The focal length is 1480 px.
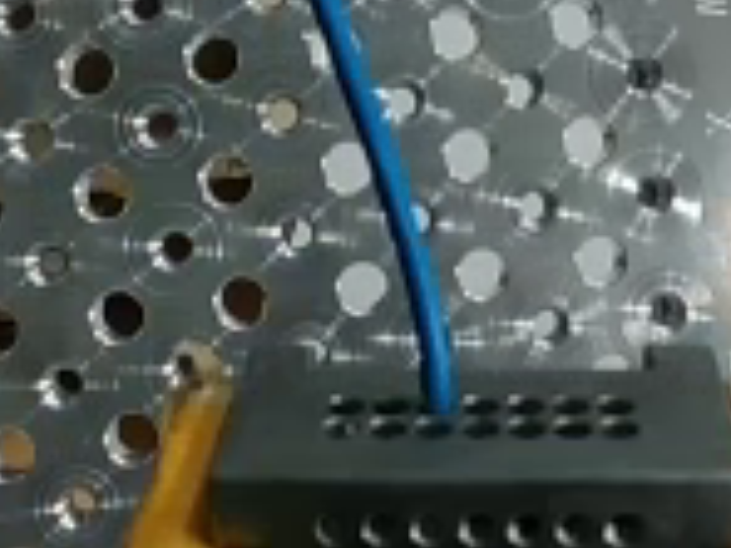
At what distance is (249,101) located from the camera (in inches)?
9.52

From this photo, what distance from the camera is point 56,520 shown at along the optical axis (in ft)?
0.81

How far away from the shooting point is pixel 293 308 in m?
0.24

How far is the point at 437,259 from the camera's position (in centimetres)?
24.4

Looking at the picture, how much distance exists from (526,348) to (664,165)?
0.125ft

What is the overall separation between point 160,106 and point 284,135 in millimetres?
20

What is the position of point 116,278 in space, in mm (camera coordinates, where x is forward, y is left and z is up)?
(243, 40, -1)

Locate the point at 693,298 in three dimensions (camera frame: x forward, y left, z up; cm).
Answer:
(24.6, -5.5, -0.4)

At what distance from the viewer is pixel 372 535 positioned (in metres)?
0.10

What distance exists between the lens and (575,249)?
0.803 feet

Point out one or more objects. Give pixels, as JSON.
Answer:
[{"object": "black connector", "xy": [481, 461]}, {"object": "blue cable", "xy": [358, 76]}]

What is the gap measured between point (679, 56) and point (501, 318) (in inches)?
2.07

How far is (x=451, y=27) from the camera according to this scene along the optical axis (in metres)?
0.24

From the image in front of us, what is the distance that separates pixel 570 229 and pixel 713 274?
25 mm

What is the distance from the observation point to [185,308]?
244 mm
